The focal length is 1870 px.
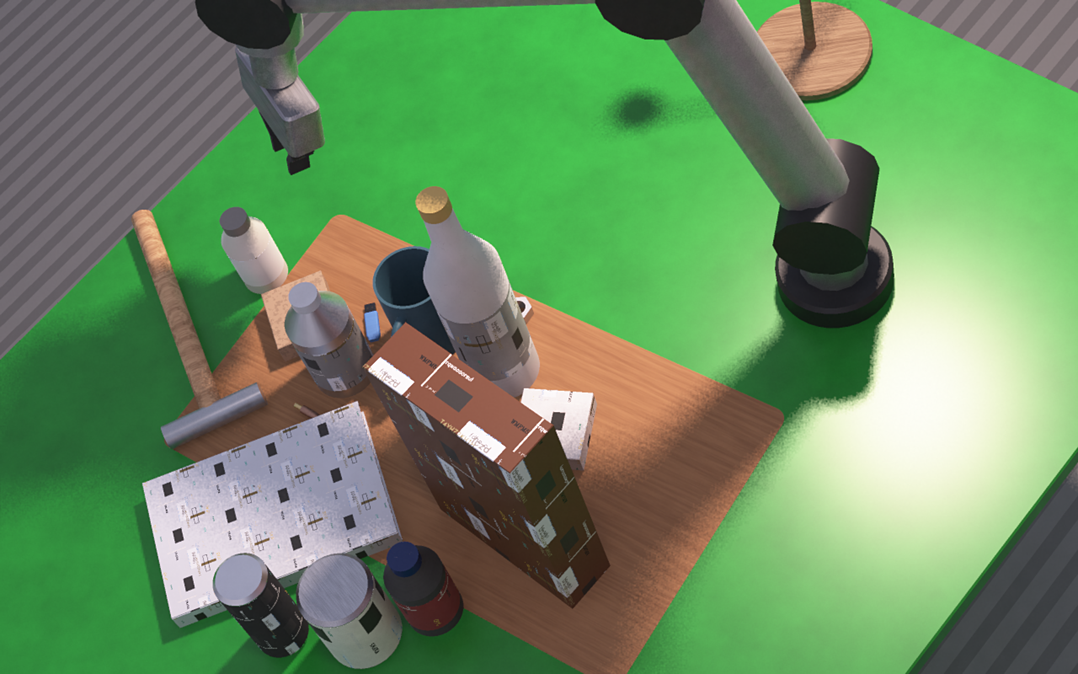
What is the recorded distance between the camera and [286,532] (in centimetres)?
185.7

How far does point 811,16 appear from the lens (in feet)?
6.591

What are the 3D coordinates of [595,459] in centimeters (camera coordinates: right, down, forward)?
(5.6, 12.2, 185.5)

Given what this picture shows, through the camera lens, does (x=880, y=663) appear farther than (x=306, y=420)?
No

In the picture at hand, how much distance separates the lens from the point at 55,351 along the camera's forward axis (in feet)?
6.771

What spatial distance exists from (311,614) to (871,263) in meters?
0.653

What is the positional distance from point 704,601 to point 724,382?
0.237 m

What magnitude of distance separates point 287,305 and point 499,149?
0.299 m

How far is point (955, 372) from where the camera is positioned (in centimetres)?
182.5

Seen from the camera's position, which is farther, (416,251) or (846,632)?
(416,251)

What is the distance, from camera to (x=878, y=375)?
184.1cm

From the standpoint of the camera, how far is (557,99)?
210.7 centimetres

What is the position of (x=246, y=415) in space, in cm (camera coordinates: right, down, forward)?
(-30.8, 8.3, 196.7)

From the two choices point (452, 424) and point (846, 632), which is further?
point (846, 632)

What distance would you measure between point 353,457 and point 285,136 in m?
0.330

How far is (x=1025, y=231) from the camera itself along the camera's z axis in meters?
1.893

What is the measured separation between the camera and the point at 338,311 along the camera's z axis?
1873 millimetres

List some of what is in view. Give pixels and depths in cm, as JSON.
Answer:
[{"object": "book", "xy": [270, 508], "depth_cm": 187.5}, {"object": "box", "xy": [489, 463], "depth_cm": 156.5}]
